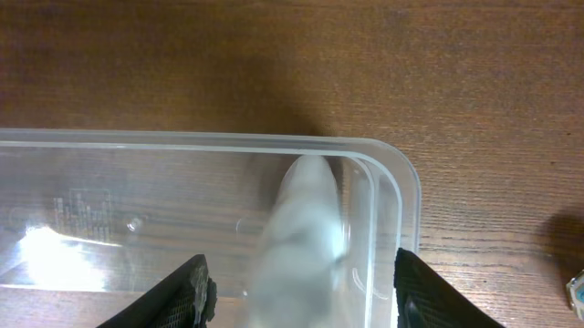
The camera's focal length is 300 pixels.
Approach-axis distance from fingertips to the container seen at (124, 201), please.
about 0.108 m
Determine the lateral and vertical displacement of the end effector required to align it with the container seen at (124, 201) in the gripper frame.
left: 0.119 m, then down: 0.042 m
